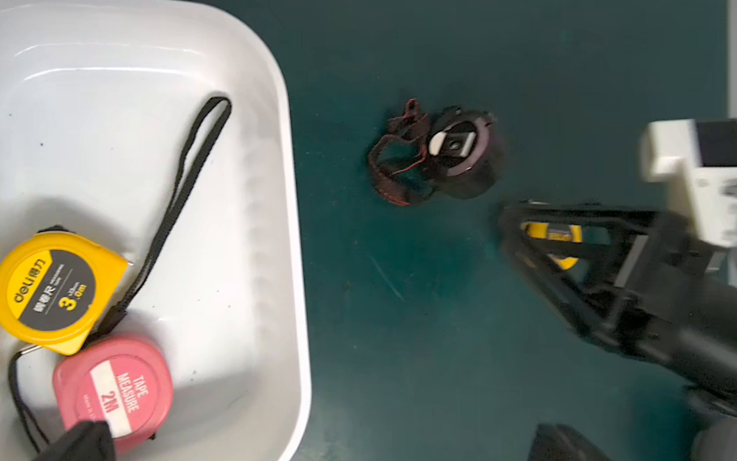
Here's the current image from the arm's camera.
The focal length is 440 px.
Which of these two is further from the camera: the spot at column 402, row 37, the spot at column 736, row 45?
the spot at column 736, row 45
Say the depth of the spot at column 44, row 137.
23.2 cm
From this vantage point, how far off is the spot at column 682, row 267?
24.7 cm
What's the depth of the spot at column 309, row 229 in this frame?
31.2 cm
Measure how far the spot at column 736, row 45 and the spot at column 682, row 267 are from each other.
48.5 cm
